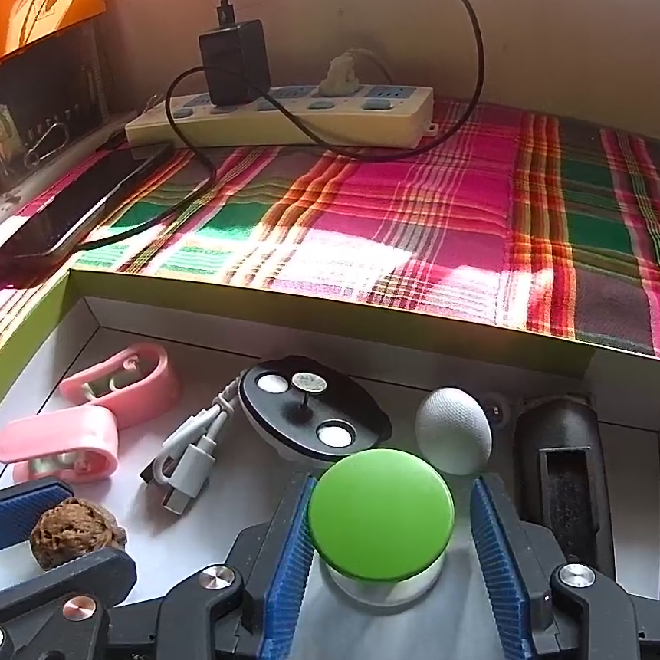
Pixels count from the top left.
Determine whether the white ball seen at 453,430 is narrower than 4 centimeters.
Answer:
Yes
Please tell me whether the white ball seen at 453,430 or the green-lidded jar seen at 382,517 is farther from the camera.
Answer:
The white ball, I'd say.
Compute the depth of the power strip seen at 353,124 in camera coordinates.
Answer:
It's roughly 28.7 centimeters from the lens.
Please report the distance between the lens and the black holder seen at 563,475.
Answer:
Somewhere near 11.5 centimeters.
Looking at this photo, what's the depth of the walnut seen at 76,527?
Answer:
About 10.3 centimeters from the camera.
